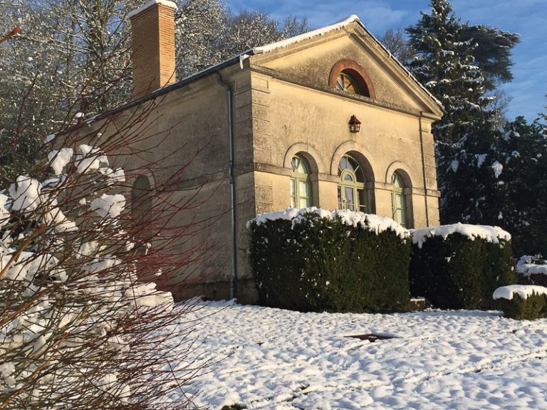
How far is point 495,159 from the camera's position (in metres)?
22.2

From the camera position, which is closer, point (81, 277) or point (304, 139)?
point (81, 277)

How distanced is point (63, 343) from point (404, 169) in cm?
1421

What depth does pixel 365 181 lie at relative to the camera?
15.8 metres

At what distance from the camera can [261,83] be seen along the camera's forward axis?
13.5 meters

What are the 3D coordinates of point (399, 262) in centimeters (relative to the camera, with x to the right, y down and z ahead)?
(250, 113, 1238)

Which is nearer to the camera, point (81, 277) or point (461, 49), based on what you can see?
point (81, 277)

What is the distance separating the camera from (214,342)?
831 centimetres

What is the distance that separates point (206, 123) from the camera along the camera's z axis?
1411cm

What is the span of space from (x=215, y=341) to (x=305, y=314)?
8.49 feet

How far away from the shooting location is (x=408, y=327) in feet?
32.2

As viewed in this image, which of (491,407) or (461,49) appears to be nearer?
(491,407)

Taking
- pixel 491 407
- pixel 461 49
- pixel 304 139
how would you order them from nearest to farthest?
pixel 491 407, pixel 304 139, pixel 461 49

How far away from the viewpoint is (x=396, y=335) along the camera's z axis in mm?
9055

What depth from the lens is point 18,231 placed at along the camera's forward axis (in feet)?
11.6

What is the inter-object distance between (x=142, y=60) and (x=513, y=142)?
13.3 metres

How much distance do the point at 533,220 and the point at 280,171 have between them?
465 inches

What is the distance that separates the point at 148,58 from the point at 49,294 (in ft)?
46.4

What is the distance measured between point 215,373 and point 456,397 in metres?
2.51

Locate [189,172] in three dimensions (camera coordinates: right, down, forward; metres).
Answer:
(-1.94, -0.74, 14.34)

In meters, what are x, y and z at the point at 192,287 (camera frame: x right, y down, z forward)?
(-1.79, 1.84, 13.88)

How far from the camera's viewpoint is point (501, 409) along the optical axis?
18.9 feet

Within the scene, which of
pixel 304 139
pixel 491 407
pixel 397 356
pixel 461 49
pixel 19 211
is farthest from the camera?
pixel 461 49
